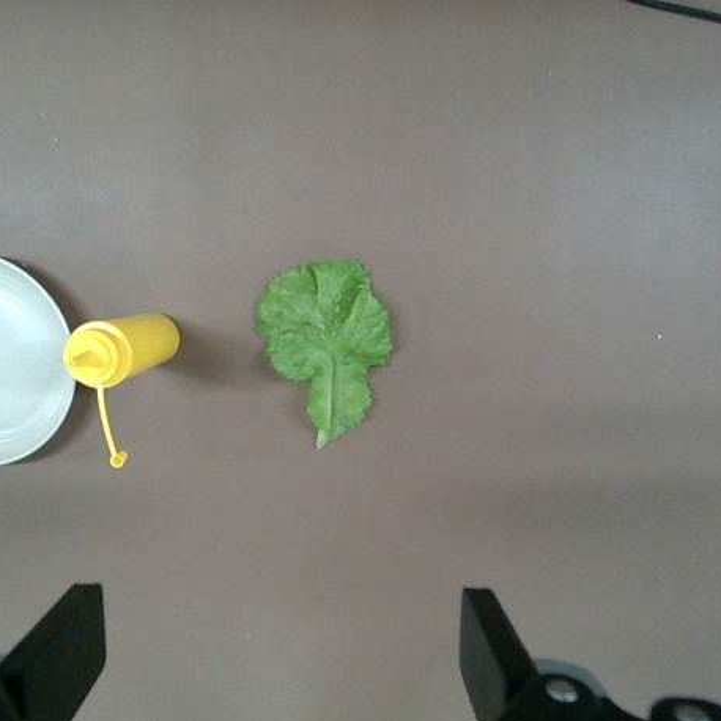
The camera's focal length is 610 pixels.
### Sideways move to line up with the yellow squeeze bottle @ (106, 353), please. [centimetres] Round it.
14 centimetres left

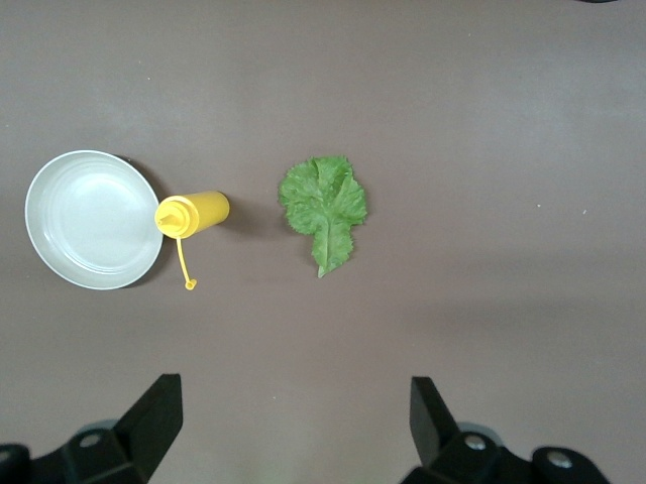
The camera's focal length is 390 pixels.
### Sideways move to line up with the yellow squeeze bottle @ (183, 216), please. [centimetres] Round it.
14 centimetres left

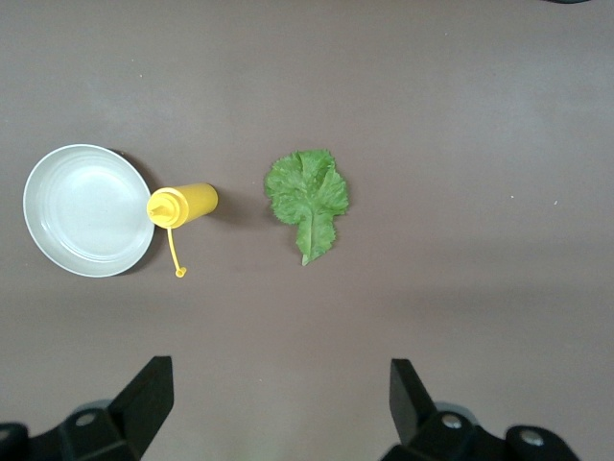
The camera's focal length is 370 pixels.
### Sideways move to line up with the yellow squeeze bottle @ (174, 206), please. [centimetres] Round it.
14 centimetres left

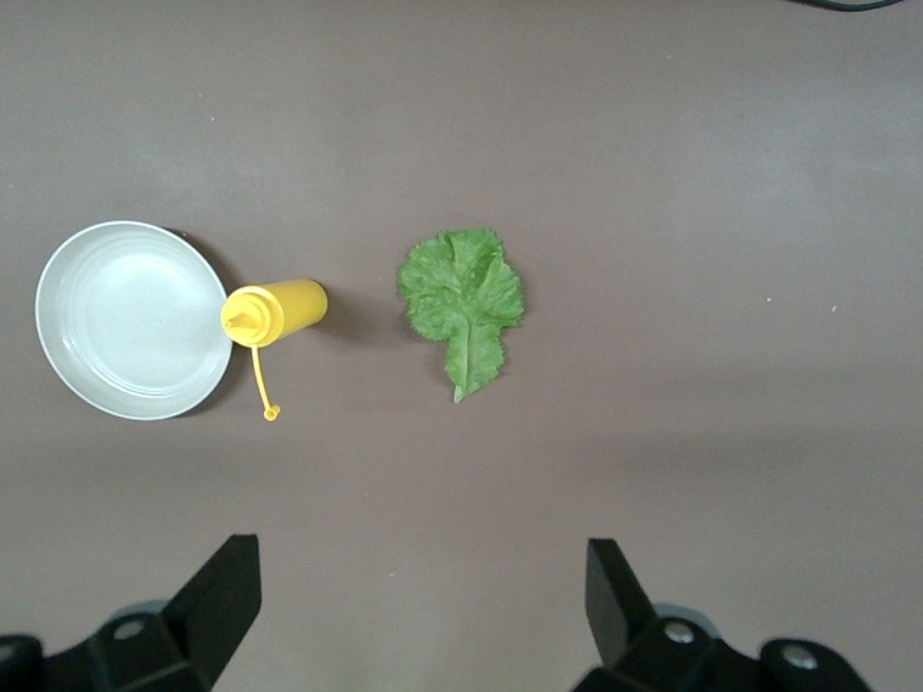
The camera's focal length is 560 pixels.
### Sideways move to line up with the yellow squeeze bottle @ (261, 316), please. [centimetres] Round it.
14 centimetres left

